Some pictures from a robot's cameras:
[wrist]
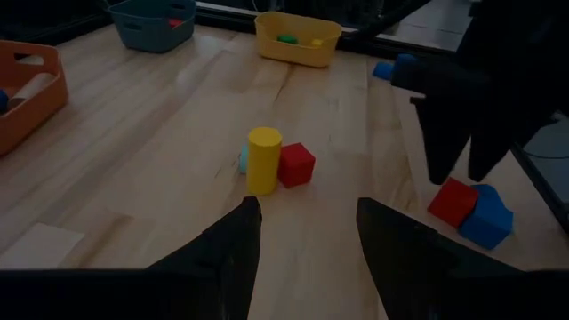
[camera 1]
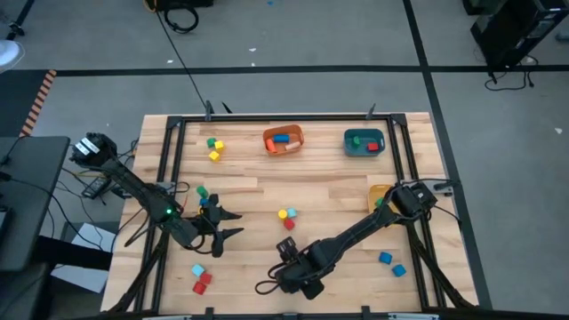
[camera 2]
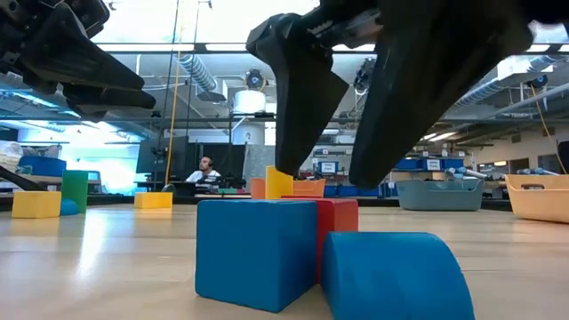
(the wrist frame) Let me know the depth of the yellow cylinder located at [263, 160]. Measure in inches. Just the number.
9.7
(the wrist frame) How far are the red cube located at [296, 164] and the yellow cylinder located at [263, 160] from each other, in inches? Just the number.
1.4
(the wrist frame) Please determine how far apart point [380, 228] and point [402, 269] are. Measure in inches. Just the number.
0.6
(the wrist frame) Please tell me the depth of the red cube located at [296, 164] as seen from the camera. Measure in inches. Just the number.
10.6
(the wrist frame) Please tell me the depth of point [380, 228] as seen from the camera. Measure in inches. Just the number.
3.4
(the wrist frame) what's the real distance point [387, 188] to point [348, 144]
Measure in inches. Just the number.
3.1
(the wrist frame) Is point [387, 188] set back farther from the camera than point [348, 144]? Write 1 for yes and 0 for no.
0
